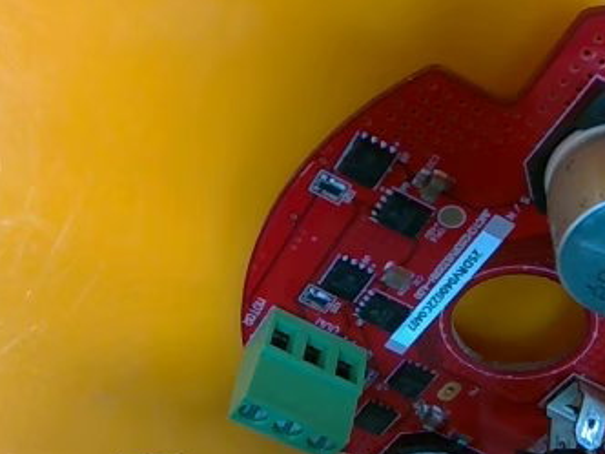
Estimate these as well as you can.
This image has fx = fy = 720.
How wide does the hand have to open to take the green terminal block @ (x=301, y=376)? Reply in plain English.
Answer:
The green terminal block @ (x=301, y=376) has a width of 1.7 cm.
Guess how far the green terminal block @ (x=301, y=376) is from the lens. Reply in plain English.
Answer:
Measured from the camera, the green terminal block @ (x=301, y=376) is 9.6 cm away.
